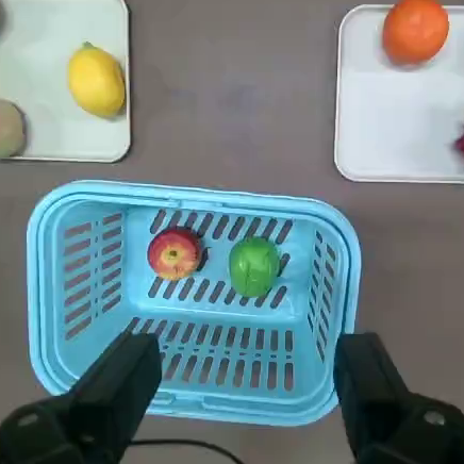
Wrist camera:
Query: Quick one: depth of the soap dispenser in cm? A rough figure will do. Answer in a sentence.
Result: I'd need a view that shows the soap dispenser, and this one doesn't.
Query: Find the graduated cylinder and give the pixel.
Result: I don't see any graduated cylinder in this image.
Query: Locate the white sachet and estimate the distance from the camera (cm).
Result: I can't spot any white sachet.
Query: Hey, how wide's the basket located at (194, 404) in cm? A rough figure will do. Answer in a sentence.
Result: I'd say 32 centimeters.
Query: Locate a green apple and estimate the distance from the camera (cm).
Result: (253, 267), 50 centimeters
